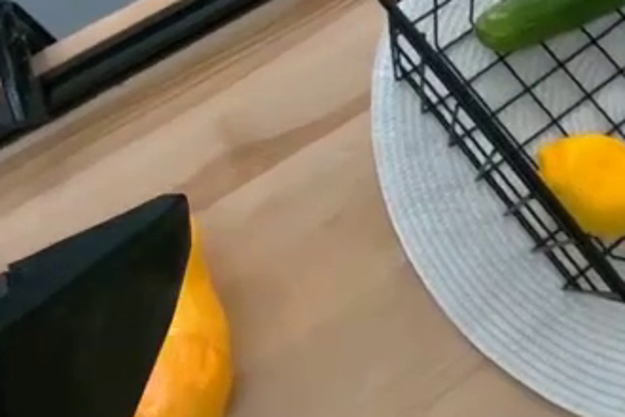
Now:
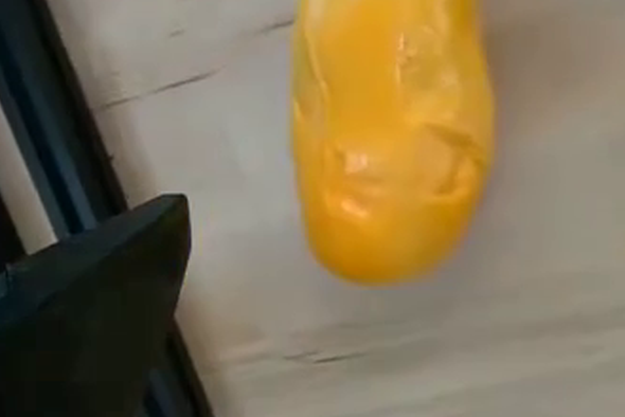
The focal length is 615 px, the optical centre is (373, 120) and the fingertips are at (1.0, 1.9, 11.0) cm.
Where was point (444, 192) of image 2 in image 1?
[202, 380]
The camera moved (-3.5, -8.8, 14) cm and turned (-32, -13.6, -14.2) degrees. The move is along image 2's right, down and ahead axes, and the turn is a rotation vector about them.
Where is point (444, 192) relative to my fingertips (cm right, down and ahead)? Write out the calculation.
Same point in image 1: (202, 380)
Lens distortion: small
Without the rotation = (202, 380) rotated by (32, 13.6, 14.2) degrees = (348, -7)
Disparity in y = -7 - 192 = -199 px
Pixels from centre = -7 - 120 = -127 px
Depth = (focal length * move down - pixels from centre * move ahead) / disparity = (615 * (-8.8) - (-127) * 14) / (-199) = (-5412 - (-1778)) / (-199) = -3634 / (-199) = 18.3 cm
Right of the camera = (x - centre x) * depth / focal length = (444 - 373) * 18.3 / 615 = 2.1 cm
Down from the camera = (y - centre y) * depth / focal length = (192 - 120) * 18.3 / 615 = 2.1 cm
From the fingertips = (right, down, depth) - fingertips = (2.1, 2.1, 18.3) - (1.0, 1.9, 11.0) = (1.1, 0.2, 7.3) cm
Is that point where the fingertips would close? no
